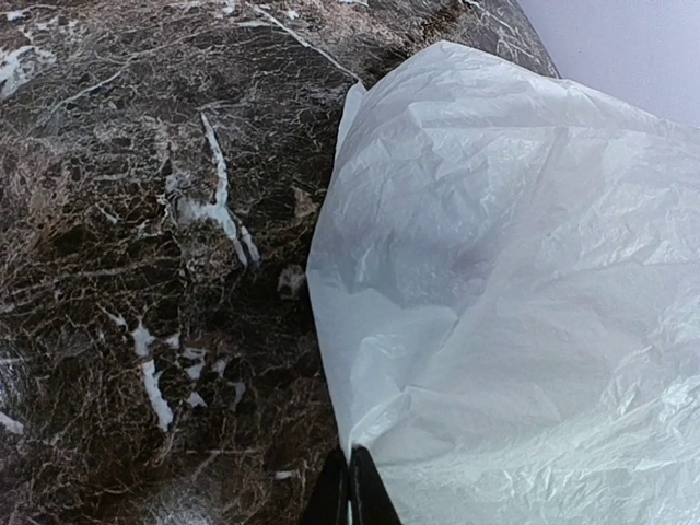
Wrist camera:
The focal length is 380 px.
Question: delta depth pixel 451,25 vs pixel 339,497, in centimetres? Digits only.
Answer: 24

Question: Hey, which is nearer the camera, pixel 105,446 or pixel 206,209?
Answer: pixel 105,446

Question: Estimate the distance that separates pixel 206,209 and pixel 38,229. Measure in centimetres. Digits only.
Answer: 7

